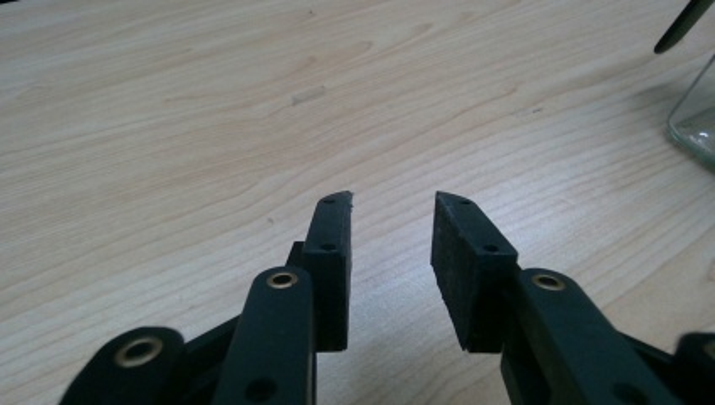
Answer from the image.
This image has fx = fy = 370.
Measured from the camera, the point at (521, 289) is 3 inches away.
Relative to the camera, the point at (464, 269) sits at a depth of 3 inches.
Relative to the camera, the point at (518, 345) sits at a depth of 3 inches.
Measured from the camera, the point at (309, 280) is 3 inches away.
